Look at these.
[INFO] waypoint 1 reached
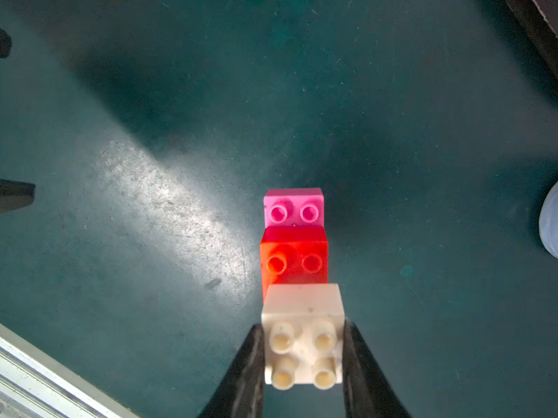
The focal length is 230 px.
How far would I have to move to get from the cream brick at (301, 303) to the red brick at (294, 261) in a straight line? about 2.1 centimetres
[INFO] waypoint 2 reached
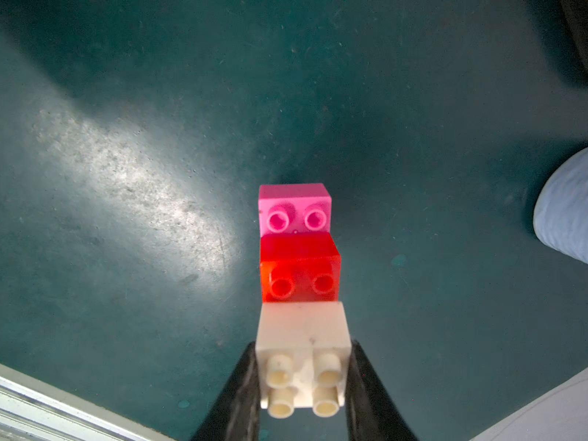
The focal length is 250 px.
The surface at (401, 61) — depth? about 18.2 centimetres
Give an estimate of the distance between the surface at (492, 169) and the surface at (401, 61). about 12.8 centimetres
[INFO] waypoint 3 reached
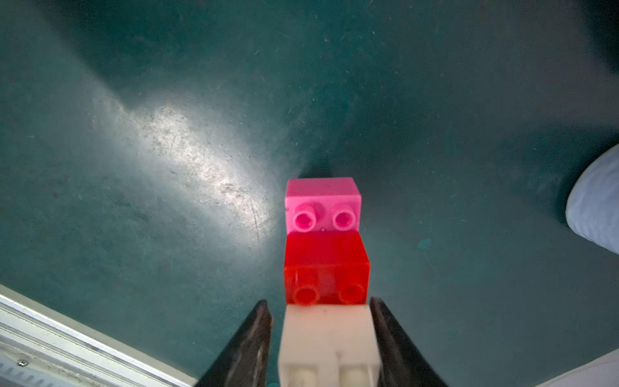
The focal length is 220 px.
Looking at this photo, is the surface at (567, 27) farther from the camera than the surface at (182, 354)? no
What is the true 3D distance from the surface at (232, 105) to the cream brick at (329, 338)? about 15.7 centimetres
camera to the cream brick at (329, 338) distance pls about 7.6 centimetres
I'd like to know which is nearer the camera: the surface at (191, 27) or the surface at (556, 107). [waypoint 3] the surface at (191, 27)
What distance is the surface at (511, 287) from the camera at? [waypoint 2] about 28.2 centimetres
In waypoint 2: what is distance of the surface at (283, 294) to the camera about 10.2 centimetres
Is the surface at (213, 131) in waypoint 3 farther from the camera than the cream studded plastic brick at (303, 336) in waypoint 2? yes
